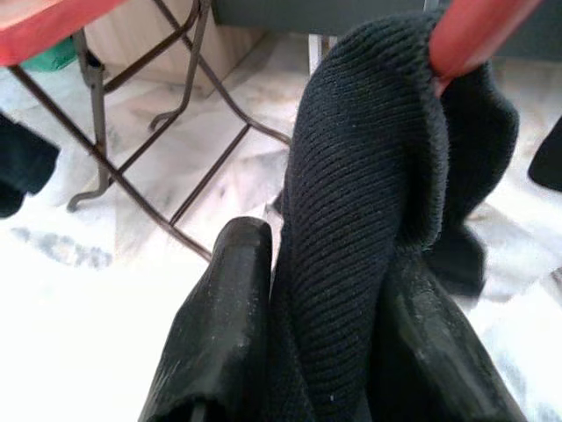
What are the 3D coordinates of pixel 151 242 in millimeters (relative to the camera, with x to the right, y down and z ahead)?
(-341, 83, 929)

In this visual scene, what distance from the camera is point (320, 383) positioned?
0.203 ft

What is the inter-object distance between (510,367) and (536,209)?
41.6 cm

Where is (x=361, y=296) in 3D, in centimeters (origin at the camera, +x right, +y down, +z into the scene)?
(1.4, 1.5, 6.2)

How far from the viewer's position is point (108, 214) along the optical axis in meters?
0.987

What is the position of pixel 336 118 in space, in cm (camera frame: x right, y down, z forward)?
(1.0, -1.7, 6.5)

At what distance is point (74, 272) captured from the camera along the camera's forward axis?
2.889ft

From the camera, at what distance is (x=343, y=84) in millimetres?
65

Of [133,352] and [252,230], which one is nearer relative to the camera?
[252,230]

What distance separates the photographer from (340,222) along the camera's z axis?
0.062 metres

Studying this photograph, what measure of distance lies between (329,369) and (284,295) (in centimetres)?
1.5

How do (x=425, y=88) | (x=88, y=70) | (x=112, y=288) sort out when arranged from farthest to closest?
(x=112, y=288) > (x=88, y=70) > (x=425, y=88)

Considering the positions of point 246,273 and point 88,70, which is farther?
point 88,70

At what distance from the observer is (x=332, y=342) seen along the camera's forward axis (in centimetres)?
6.1

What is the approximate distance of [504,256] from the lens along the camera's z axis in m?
0.815

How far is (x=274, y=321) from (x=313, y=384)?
0.042ft

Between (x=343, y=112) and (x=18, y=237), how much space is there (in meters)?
1.178

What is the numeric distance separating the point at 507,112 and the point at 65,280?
3.291 ft

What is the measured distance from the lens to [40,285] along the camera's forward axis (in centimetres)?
87.1

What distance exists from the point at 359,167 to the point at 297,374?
38 mm

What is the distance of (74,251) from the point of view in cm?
92.0

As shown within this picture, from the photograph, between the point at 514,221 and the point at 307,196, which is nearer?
the point at 307,196

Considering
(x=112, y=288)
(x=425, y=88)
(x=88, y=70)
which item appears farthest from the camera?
(x=112, y=288)
